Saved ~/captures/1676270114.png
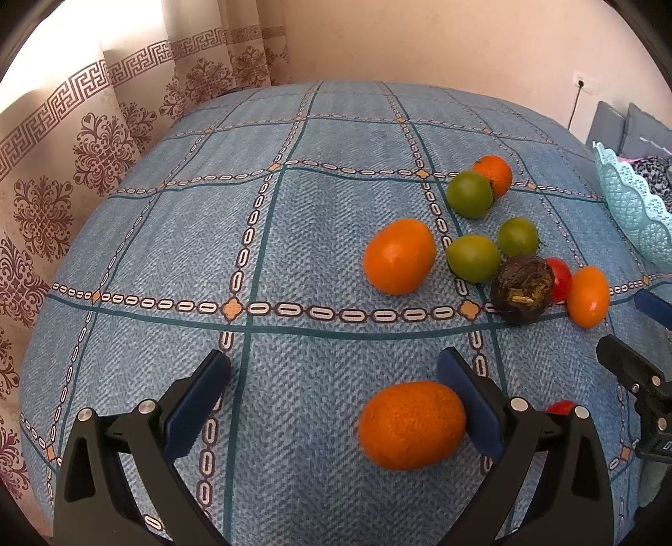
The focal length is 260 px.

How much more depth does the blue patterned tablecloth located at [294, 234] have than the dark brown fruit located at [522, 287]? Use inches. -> 2.1
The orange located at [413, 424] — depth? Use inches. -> 2.6
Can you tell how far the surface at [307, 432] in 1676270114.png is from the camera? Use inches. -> 3.7
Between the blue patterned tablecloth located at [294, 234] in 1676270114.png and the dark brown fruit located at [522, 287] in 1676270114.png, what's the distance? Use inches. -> 5.2
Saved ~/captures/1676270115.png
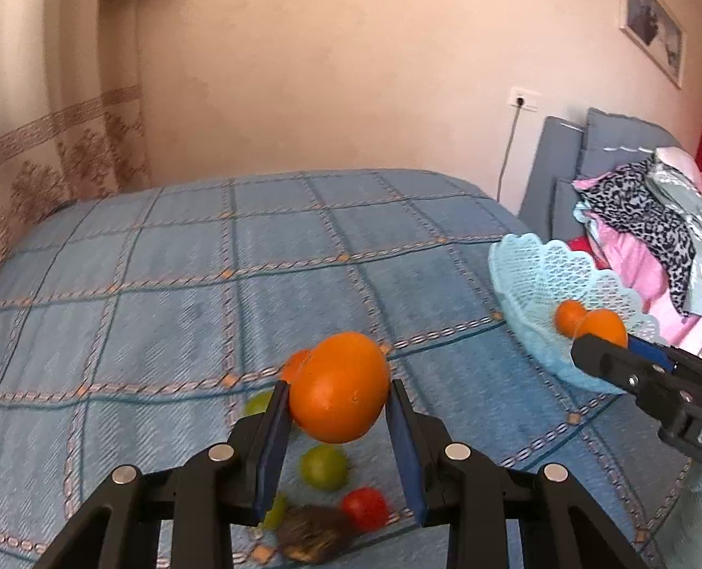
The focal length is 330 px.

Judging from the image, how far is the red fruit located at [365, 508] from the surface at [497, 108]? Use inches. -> 59.8
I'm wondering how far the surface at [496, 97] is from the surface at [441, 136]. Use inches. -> 13.1
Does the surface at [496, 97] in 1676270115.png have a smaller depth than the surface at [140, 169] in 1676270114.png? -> No
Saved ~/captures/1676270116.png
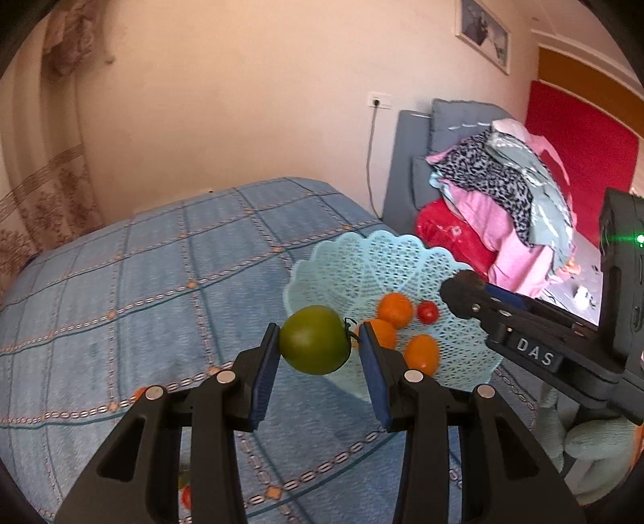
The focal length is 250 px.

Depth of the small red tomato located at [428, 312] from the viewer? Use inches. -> 9.6
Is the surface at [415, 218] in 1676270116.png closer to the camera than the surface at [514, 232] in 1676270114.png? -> No
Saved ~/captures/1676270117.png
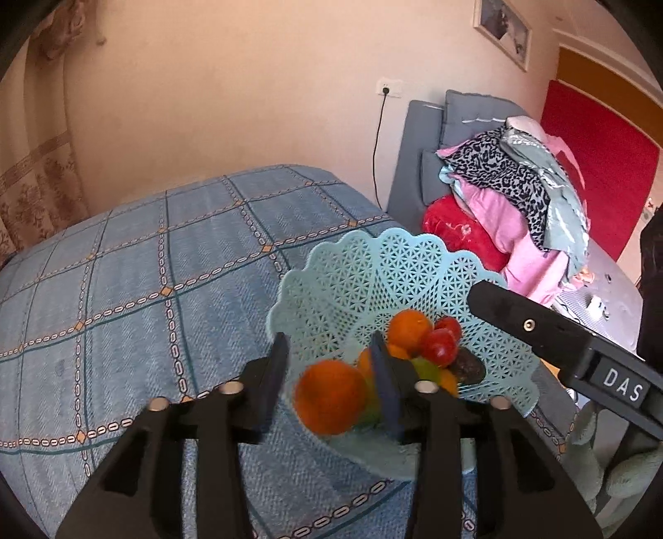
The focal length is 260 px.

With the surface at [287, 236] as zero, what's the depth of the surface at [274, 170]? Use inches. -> 6.5
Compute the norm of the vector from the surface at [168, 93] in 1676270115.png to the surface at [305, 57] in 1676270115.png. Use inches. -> 18.8
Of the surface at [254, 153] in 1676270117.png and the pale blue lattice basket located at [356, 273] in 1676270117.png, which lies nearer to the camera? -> pale blue lattice basket located at [356, 273] in 1676270117.png
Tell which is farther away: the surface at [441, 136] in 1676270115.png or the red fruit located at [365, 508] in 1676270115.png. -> surface at [441, 136] in 1676270115.png
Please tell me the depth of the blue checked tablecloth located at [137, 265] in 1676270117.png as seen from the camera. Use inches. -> 10.1
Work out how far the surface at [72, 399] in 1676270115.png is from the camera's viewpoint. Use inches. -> 7.0
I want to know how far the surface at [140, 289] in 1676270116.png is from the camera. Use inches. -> 10.8
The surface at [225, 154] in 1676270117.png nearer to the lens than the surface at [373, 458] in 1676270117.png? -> No
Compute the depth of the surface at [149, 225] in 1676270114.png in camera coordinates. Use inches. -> 6.9
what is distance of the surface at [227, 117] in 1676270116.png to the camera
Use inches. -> 35.4
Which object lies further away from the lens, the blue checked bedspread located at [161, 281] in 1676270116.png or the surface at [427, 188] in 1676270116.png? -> surface at [427, 188] in 1676270116.png
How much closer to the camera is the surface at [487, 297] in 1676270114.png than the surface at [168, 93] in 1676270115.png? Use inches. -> 28.8
